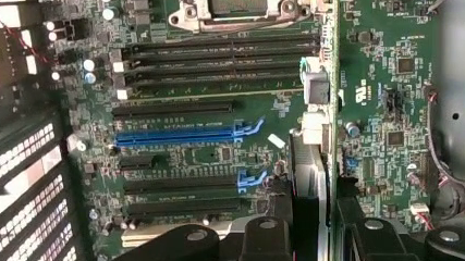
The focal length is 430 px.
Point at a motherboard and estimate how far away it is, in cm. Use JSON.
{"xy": [234, 34], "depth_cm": 31.4}
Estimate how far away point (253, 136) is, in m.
0.33
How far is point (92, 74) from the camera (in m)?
0.31
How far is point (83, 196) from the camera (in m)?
0.34
